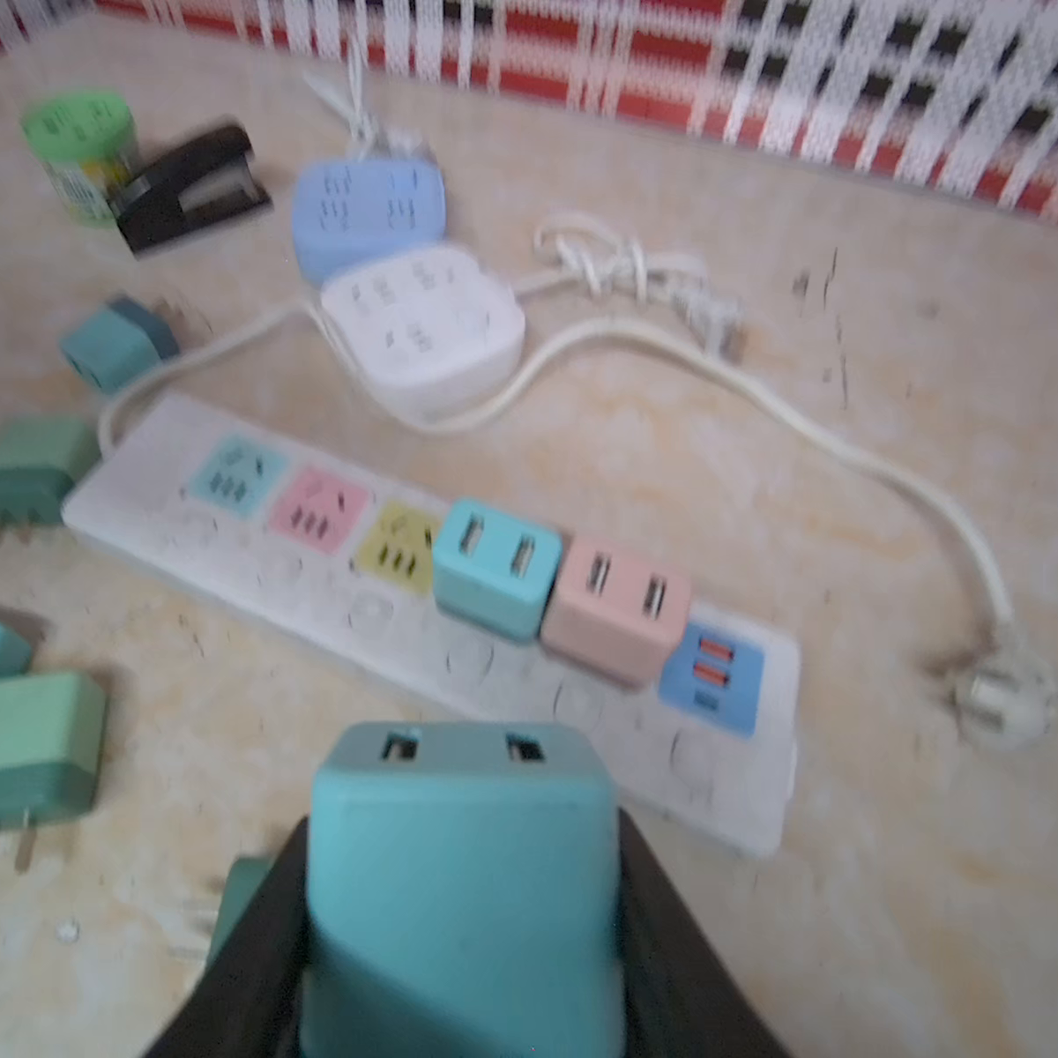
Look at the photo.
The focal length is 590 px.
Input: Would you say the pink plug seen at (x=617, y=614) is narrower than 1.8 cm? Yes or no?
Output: No
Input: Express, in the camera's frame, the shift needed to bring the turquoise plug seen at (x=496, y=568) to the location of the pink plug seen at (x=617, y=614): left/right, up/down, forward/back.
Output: Right 3.6 cm, then down 1.2 cm, then back 1.0 cm
